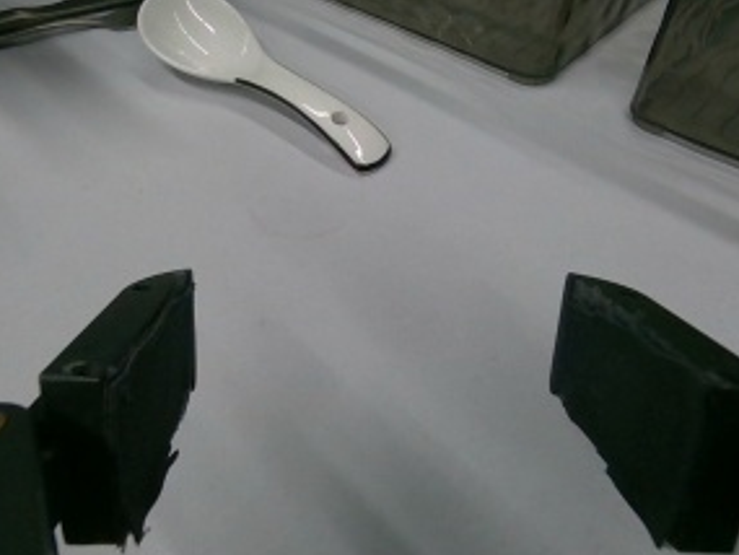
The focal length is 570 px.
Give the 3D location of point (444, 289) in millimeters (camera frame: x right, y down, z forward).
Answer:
(21, 3, 162)

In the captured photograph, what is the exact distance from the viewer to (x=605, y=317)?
0.280 feet

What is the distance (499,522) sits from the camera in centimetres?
12.4

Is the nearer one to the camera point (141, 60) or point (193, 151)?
point (193, 151)

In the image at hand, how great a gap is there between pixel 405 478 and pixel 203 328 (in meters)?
0.069

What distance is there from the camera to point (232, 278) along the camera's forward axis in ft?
0.550

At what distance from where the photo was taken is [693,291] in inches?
6.24

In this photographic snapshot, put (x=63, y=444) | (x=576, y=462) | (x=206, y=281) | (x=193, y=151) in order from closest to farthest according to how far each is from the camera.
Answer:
1. (x=63, y=444)
2. (x=576, y=462)
3. (x=206, y=281)
4. (x=193, y=151)

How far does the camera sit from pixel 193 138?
0.210m

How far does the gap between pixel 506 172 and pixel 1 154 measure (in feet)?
0.637

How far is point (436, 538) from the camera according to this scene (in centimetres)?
12.3

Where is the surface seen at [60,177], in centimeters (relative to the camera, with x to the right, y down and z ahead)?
(-11.6, -3.7, 20.1)

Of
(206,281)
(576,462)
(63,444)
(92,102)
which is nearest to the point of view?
(63,444)

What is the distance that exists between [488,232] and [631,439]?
10.2cm

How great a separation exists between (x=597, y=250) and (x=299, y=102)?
0.384 feet

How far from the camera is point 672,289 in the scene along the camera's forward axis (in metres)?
0.159

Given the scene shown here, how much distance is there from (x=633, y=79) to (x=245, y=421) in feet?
0.613

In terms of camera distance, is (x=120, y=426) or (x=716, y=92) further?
(x=716, y=92)

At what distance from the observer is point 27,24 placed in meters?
0.265

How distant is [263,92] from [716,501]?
197 mm

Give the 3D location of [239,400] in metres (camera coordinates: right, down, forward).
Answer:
(-0.033, 0.032, 0.143)

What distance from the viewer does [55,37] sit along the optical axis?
26.5 cm

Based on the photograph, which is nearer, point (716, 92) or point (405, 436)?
point (405, 436)
